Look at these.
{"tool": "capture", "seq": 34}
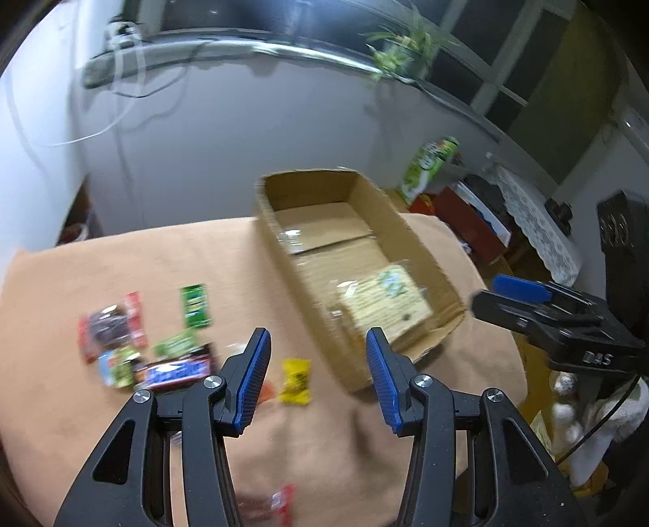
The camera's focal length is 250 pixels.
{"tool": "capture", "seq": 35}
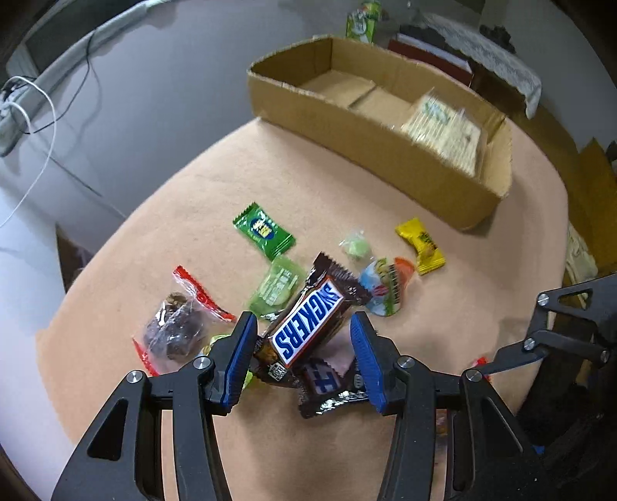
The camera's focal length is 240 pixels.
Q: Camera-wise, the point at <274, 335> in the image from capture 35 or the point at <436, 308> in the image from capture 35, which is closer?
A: The point at <274, 335> in the image from capture 35
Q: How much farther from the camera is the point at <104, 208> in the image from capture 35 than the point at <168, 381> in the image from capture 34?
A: 12.7 inches
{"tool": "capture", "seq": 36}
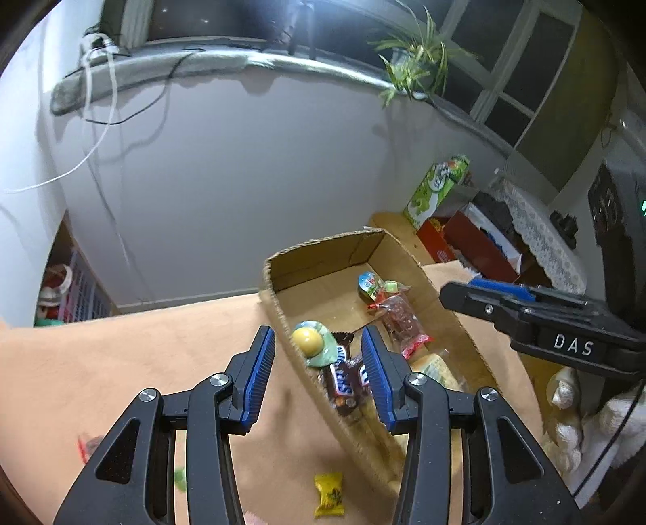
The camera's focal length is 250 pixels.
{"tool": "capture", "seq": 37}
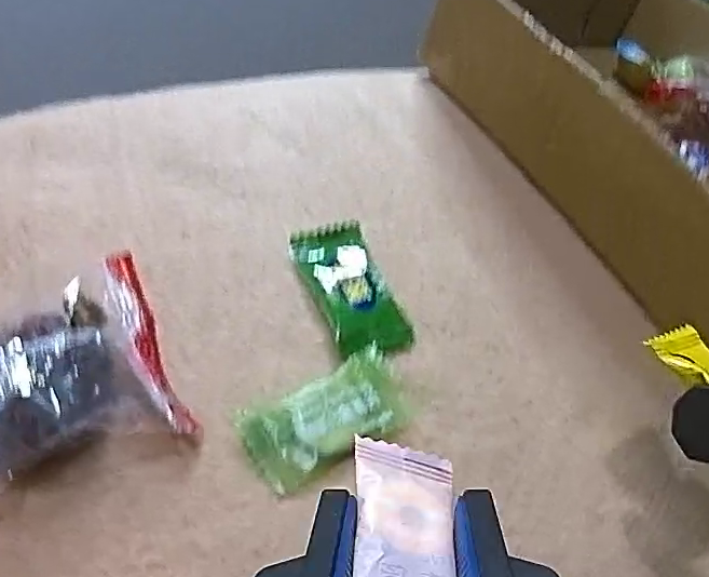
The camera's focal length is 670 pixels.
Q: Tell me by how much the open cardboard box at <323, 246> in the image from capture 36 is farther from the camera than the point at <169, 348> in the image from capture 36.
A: 2.3 inches
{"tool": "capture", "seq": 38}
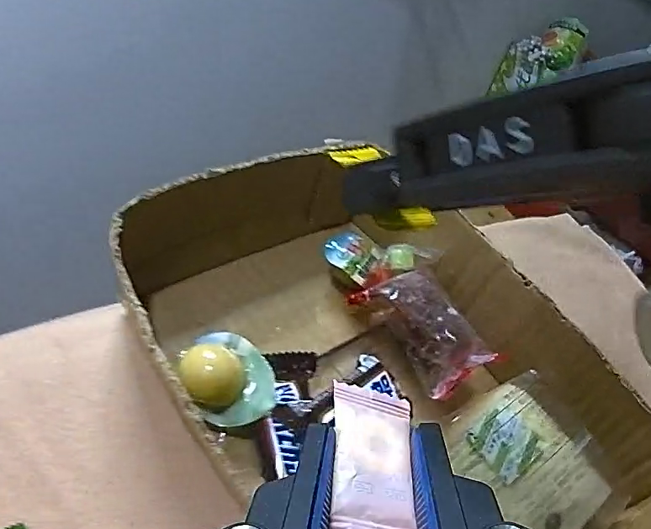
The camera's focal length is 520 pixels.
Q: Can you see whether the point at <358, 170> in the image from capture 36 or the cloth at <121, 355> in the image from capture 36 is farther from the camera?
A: The point at <358, 170> in the image from capture 36
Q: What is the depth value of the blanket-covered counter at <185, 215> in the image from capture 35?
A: 7.4 inches
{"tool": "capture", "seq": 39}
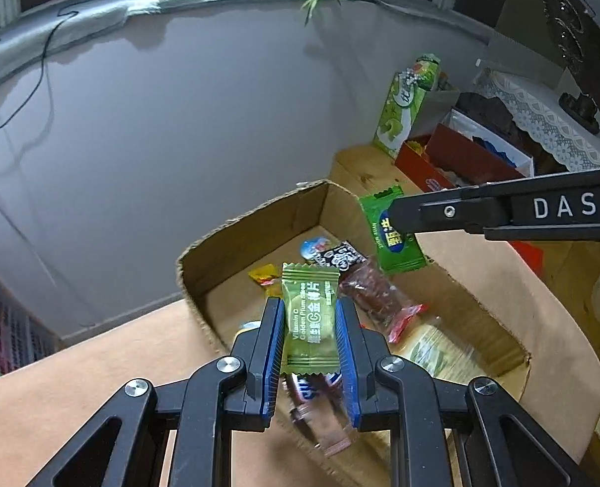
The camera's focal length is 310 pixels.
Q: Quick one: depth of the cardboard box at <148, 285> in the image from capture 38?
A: 10.2 inches
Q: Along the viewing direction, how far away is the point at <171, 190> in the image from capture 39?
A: 24.7 inches
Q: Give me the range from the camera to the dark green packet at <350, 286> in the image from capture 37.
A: 8.1 inches
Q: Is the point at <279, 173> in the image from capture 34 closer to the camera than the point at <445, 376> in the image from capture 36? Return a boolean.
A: False
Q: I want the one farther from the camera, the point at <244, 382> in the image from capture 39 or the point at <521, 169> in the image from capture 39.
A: The point at <521, 169> in the image from capture 39
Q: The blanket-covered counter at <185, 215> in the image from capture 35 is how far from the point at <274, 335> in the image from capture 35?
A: 5.4 inches
